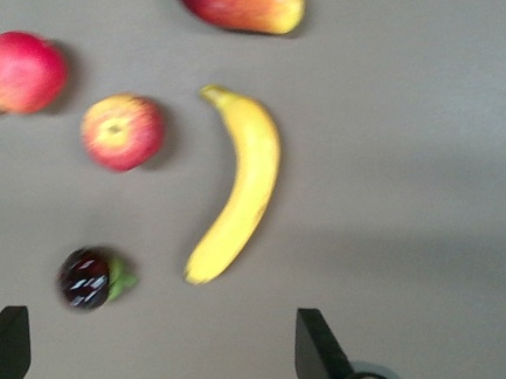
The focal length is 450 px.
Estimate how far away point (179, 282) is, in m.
0.47
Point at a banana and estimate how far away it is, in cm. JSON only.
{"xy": [250, 126], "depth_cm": 41.0}
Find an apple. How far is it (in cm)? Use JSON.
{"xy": [123, 126], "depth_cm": 40.3}
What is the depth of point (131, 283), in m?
0.47
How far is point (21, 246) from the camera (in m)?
0.50
